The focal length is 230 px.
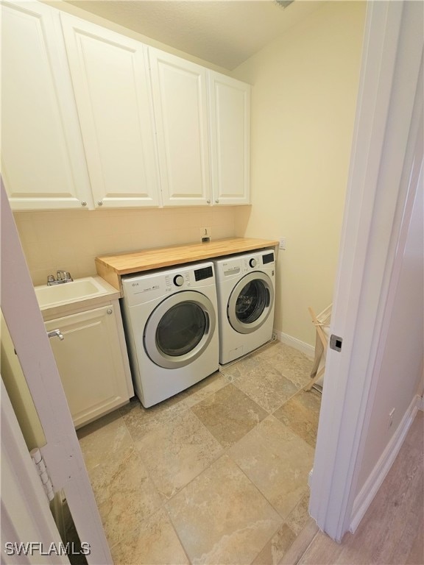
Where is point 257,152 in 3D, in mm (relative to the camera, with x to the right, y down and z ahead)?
(417, -1195, 2078)

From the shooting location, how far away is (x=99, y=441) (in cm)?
137

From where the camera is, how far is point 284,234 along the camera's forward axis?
206 centimetres

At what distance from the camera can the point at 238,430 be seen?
1394mm

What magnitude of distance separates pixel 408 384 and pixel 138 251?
198 centimetres

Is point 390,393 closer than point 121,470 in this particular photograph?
Yes

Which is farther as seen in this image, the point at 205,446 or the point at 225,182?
the point at 225,182

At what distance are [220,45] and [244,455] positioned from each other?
9.44 feet

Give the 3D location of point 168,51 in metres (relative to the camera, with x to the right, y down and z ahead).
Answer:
(-0.35, -1.85, 1.80)

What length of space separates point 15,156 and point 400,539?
8.11ft

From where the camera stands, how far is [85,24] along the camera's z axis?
1.25 meters

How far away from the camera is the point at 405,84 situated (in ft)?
1.54

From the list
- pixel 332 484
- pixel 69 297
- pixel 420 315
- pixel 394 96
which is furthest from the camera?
pixel 69 297

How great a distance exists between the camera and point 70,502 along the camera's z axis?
0.64m

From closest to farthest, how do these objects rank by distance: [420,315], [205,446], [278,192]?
[420,315]
[205,446]
[278,192]

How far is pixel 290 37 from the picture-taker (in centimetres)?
165

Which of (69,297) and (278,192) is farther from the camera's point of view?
(278,192)

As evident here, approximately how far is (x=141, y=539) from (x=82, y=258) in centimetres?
163

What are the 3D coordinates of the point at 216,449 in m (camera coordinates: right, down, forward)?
(0.02, 0.95, 1.29)

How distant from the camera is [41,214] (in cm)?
153

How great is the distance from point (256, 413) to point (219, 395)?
0.29 m

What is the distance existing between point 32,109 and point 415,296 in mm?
2011

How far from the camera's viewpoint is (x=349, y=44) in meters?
1.41
